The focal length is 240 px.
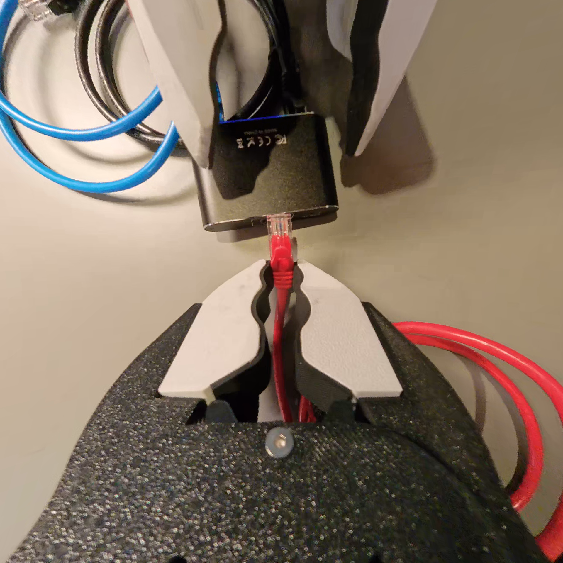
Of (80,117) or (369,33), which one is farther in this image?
(80,117)

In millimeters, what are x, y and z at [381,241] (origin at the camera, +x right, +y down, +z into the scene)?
(62, -25, 147)

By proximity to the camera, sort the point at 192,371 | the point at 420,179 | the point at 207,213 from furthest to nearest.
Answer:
the point at 420,179, the point at 207,213, the point at 192,371

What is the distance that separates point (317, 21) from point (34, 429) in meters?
0.319

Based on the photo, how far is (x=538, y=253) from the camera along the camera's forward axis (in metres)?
0.144

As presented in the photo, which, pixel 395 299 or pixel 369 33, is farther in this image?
pixel 395 299

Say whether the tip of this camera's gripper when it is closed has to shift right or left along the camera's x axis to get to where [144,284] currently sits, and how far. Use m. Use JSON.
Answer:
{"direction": "left", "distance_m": 0.089}

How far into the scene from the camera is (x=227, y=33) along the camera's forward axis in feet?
0.480

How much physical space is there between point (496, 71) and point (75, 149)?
265 mm

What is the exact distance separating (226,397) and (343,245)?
0.113 m

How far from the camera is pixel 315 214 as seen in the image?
14.1 centimetres

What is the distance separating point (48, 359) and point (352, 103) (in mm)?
233

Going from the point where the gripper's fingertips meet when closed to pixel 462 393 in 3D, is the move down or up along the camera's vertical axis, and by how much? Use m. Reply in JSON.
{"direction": "down", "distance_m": 0.081}

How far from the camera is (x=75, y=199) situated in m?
0.153

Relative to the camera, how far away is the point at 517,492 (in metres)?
0.144

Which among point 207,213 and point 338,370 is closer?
point 338,370

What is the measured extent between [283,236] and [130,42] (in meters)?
0.162

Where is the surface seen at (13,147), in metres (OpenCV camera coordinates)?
(-0.166, -0.083, 0.146)

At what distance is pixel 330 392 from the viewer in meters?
0.067

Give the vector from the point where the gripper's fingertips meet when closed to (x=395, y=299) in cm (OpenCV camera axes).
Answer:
(7.2, 2.1, 0.5)

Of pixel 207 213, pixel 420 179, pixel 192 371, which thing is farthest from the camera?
pixel 420 179

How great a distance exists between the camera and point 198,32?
0.067 metres

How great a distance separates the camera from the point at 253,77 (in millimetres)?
147

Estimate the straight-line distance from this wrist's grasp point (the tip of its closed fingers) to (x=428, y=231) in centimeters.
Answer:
9.4

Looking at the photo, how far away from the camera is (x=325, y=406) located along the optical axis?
0.072 metres

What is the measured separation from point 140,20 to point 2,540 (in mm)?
304

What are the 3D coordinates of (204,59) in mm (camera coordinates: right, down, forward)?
(-23, -67, 71)
